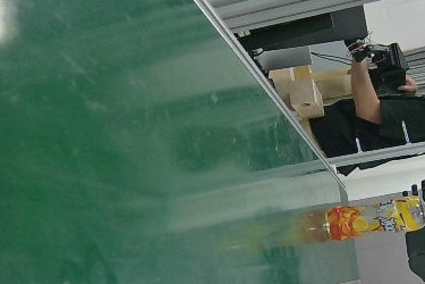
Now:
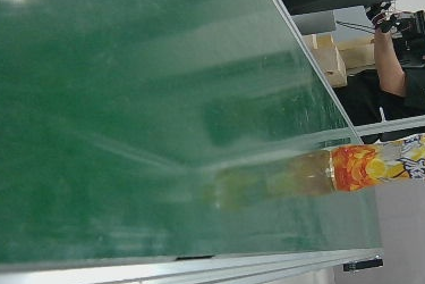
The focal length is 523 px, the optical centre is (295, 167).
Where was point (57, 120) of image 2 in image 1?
[7, 222]
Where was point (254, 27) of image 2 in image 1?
[217, 86]
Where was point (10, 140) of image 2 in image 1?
out of view
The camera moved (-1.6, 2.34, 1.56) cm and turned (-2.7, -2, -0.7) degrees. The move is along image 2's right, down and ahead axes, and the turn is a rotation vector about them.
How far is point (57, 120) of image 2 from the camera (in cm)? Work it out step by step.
In image 1: (7, 222)
Lens distortion: small
Without the rotation = (7, 222) rotated by (2.7, 2, 0.7) degrees = (31, 193)
Disparity in y = 193 - 120 = 73 px
Pixels from centre = 193 - 167 = 26 px
Depth = (focal length * move down - pixels from centre * move ahead) / disparity = (523 * 2.34 - 26 * 1.56) / 73 = (1223.82 - 40.56) / 73 = 1183.26 / 73 = 16.2 cm
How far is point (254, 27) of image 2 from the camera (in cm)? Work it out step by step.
In image 1: (217, 86)
Lens distortion: small
Without the rotation = (217, 86) rotated by (2.7, 2, 0.7) degrees = (236, 60)
Disparity in y = 60 - 27 = 33 px
Pixels from centre = 60 - 167 = -107 px
Depth = (focal length * move down - pixels from centre * move ahead) / disparity = (523 * 2.34 - (-107) * 1.56) / 33 = (1223.82 - (-166.92)) / 33 = 1390.74 / 33 = 42.1 cm
